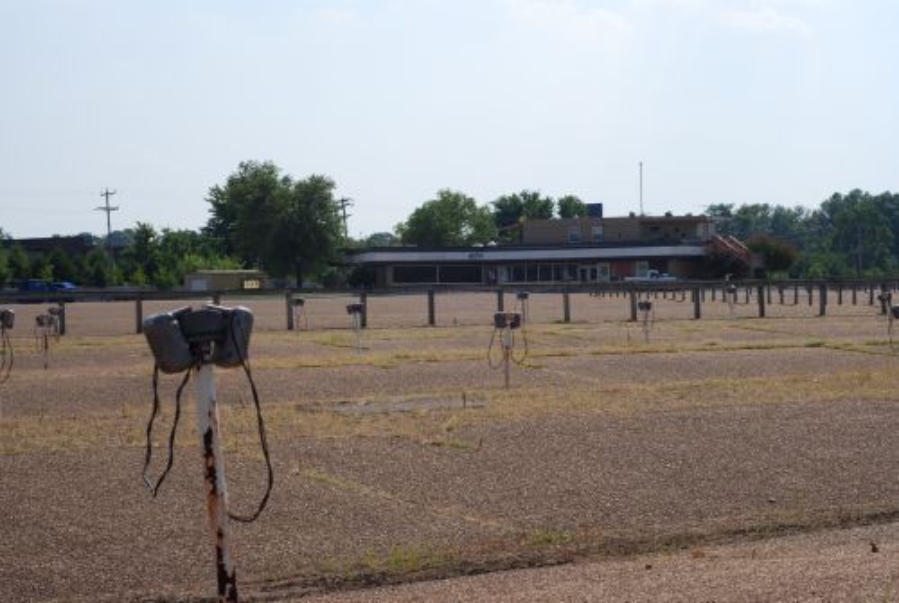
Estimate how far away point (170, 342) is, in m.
6.309
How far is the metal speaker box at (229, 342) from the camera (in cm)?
651.6
